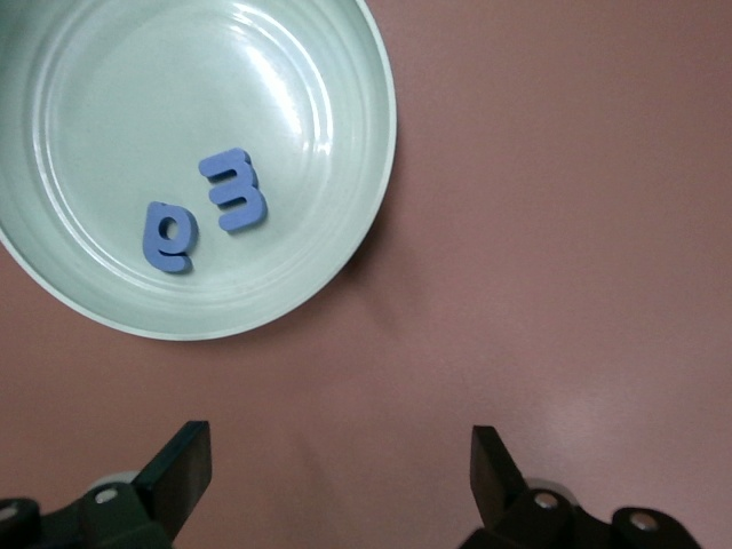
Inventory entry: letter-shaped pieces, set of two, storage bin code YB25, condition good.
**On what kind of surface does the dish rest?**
The dish rests on a smooth, plain, brownish-pink surface.

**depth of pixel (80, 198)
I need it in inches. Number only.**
9

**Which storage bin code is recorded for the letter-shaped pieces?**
The recorded storage bin code is YB25.

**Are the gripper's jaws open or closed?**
The gripper's jaws are open.

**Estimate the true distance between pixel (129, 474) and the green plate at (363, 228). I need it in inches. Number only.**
7

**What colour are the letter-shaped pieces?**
Blue.

